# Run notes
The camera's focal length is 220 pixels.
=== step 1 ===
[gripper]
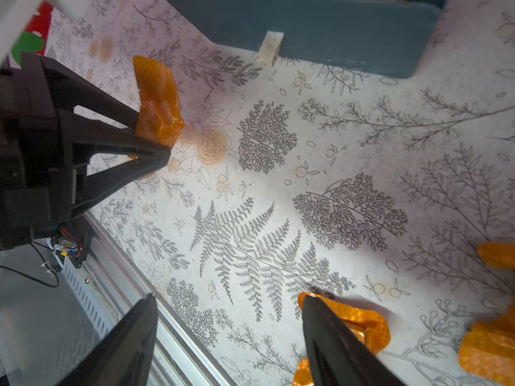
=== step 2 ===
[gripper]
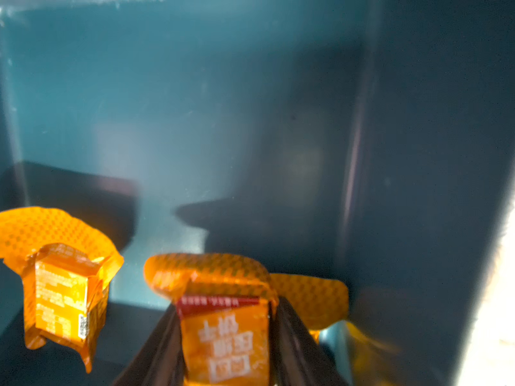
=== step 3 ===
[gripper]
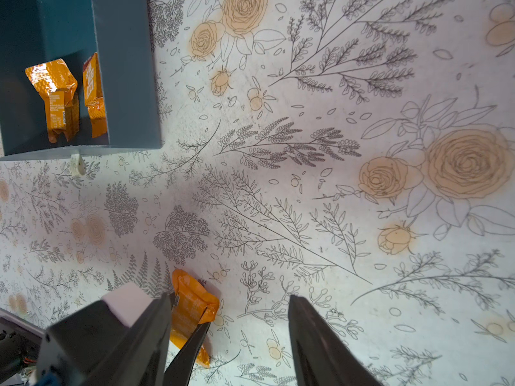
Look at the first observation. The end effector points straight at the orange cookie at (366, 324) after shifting 9.5 cm to the right and 5.7 cm down.
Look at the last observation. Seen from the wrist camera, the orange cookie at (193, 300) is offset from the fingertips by 3.2 cm to the left.
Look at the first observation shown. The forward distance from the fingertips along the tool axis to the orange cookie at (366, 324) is 3.3 cm.
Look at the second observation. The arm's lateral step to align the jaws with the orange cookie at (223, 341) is 0.2 cm to the left.
